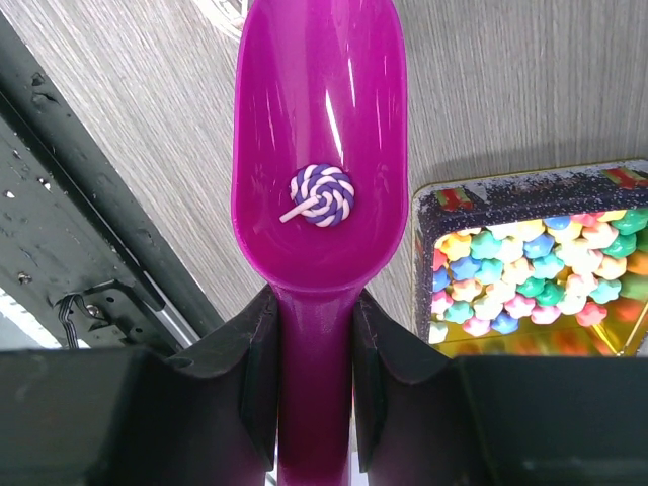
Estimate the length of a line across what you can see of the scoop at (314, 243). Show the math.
True span ≈ 4.9 cm
Endpoints: (239, 243), (398, 243)
Apparent span = 398 - 239 = 159 px
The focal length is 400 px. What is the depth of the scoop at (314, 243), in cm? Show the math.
Distance from the camera = focal length × true span / apparent span = 400 × 4.9 / 159 = 12.3 cm
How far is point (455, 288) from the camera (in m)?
0.32
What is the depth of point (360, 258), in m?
0.12
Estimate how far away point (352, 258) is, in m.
0.12
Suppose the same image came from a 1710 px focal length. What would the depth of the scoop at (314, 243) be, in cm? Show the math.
Distance from the camera = focal length × true span / apparent span = 1710 × 4.9 / 159 = 52.7 cm
